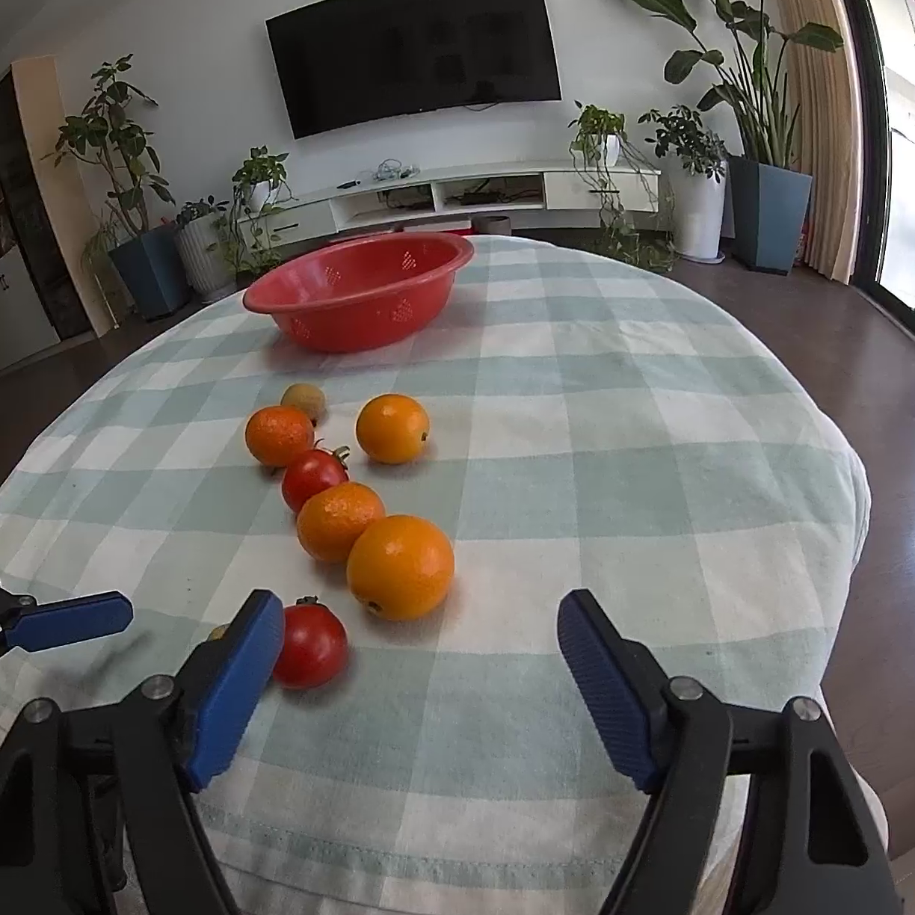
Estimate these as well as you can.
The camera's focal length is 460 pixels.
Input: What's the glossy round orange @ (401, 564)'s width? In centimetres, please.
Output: Roughly 3.7 centimetres.
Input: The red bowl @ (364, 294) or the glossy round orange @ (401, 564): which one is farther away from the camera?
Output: The farther one is the red bowl.
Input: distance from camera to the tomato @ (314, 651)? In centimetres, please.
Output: That's 14.3 centimetres.
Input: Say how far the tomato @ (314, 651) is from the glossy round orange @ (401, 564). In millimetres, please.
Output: Roughly 43 millimetres.
